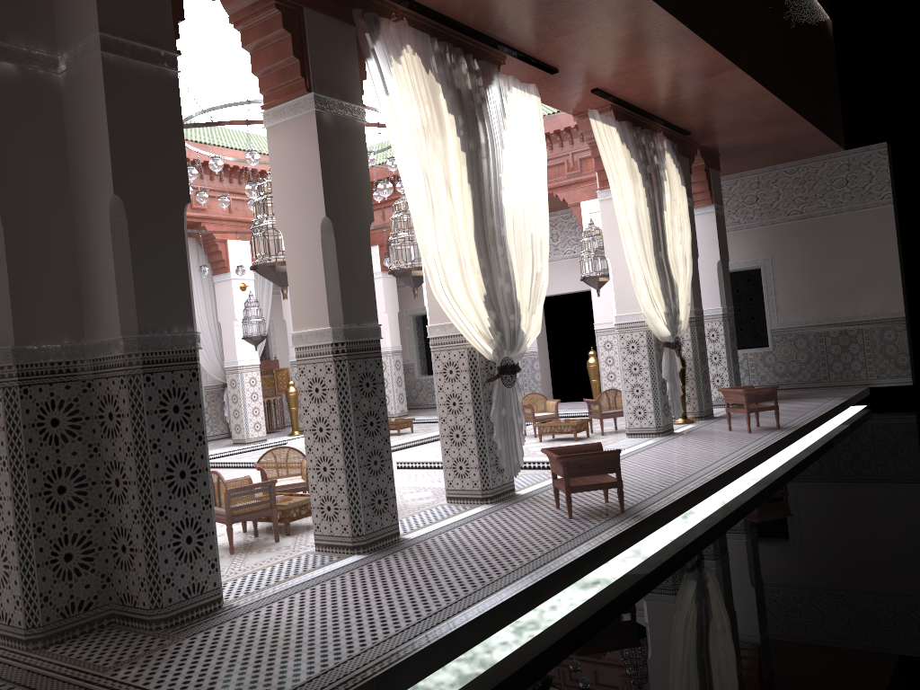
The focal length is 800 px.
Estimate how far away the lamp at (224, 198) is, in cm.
541.3
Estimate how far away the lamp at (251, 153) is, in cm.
437.7
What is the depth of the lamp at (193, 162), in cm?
456.7
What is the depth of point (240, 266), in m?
6.287
